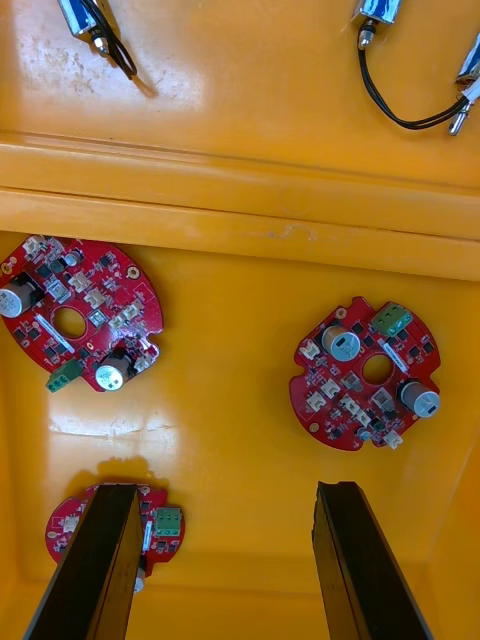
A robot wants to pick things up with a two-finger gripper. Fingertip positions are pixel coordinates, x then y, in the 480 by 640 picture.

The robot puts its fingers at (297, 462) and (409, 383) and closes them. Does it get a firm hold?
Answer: No

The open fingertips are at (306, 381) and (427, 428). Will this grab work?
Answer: No

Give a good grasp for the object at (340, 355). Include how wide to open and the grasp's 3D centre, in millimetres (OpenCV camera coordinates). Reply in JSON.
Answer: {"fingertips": [[269, 373], [413, 300]], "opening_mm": 89, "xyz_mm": [61, 15, 221]}

